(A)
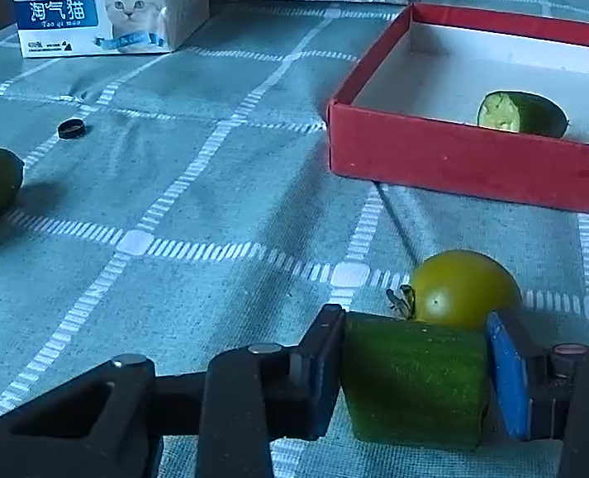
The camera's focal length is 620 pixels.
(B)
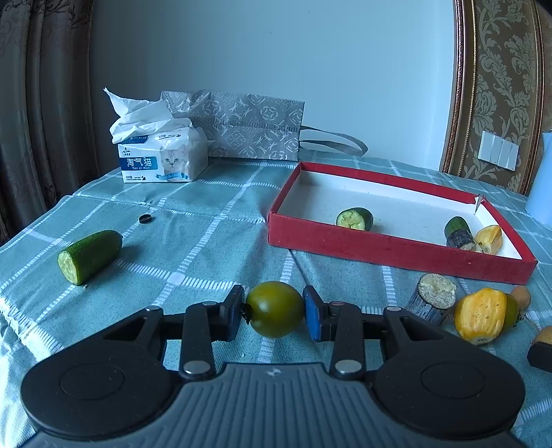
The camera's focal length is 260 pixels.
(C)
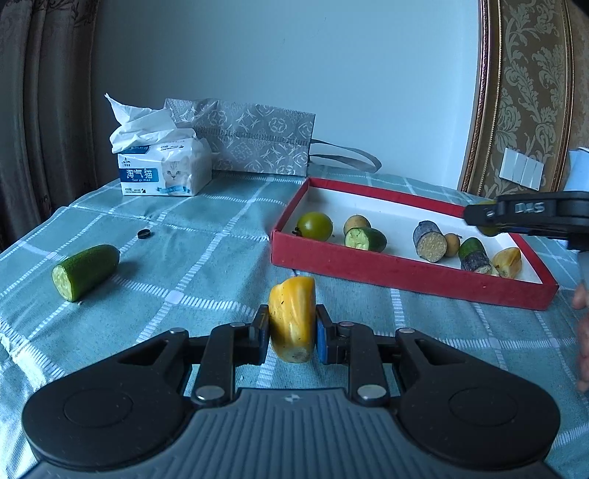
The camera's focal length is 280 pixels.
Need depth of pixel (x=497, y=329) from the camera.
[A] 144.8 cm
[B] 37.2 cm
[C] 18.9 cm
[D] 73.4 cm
C
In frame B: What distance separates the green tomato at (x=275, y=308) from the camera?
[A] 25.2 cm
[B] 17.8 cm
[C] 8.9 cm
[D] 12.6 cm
D
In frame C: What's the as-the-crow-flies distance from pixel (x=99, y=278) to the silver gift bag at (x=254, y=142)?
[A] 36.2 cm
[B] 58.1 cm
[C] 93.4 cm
A
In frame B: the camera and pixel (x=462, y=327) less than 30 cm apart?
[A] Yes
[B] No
A
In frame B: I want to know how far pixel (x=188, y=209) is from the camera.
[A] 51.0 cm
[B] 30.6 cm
B
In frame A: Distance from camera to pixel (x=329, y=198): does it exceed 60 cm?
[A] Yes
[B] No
B
